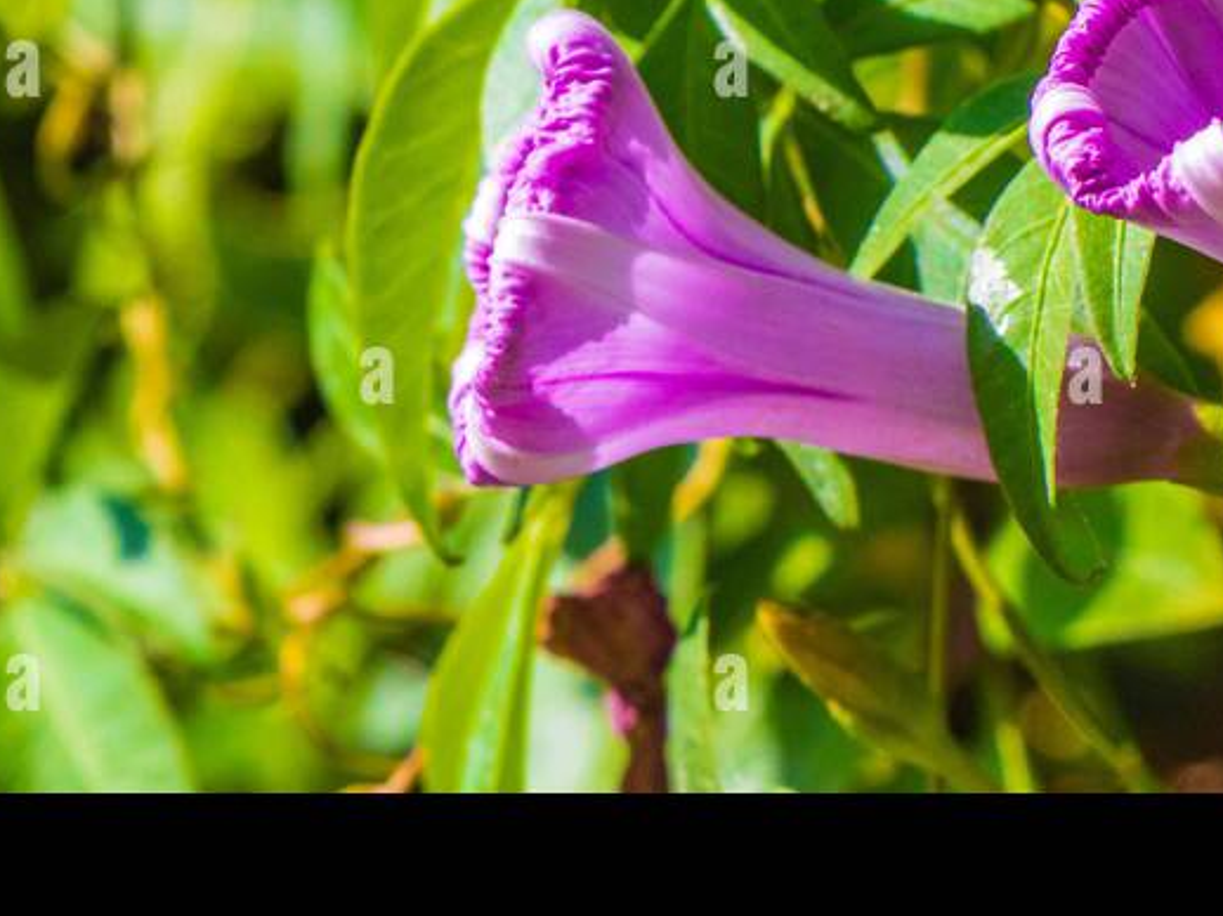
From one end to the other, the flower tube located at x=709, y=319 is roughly 5.6 centimetres.
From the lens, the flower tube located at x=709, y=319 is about 32.0 centimetres away.
